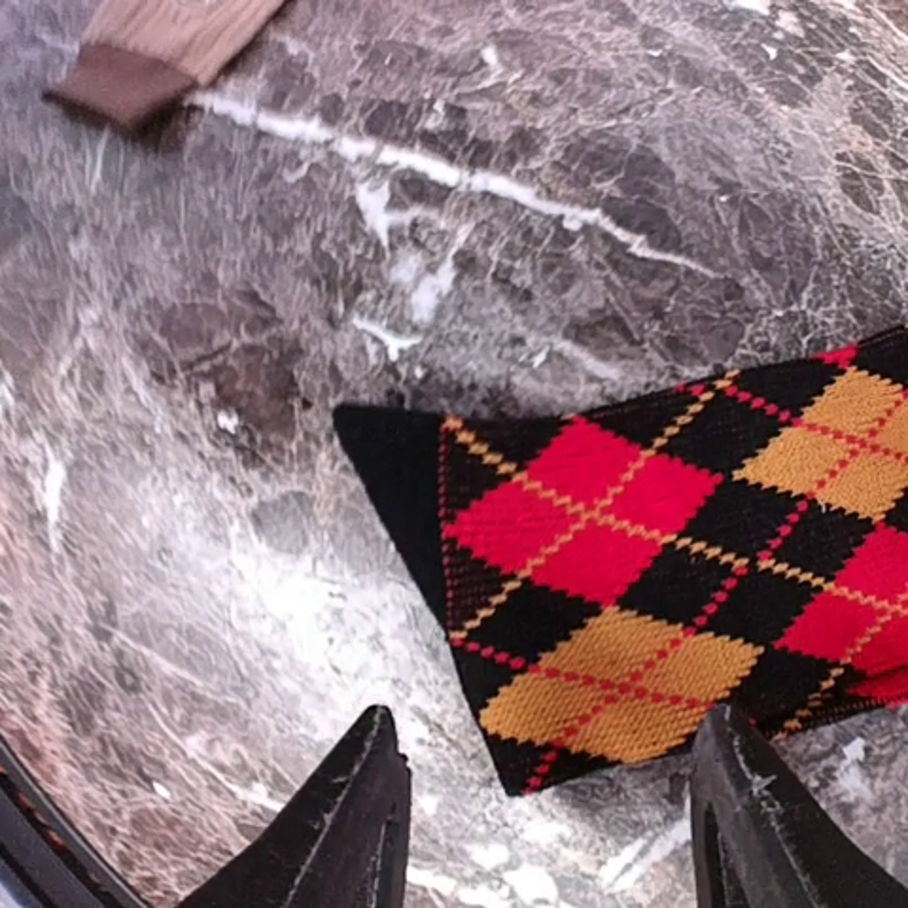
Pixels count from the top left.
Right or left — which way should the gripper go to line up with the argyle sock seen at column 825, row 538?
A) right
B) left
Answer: A)
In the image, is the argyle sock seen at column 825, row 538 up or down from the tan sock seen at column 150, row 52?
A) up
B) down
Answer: B)
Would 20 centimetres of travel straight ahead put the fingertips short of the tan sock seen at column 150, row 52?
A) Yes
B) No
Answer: B)
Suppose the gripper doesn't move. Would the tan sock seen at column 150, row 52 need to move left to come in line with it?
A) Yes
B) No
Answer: B)
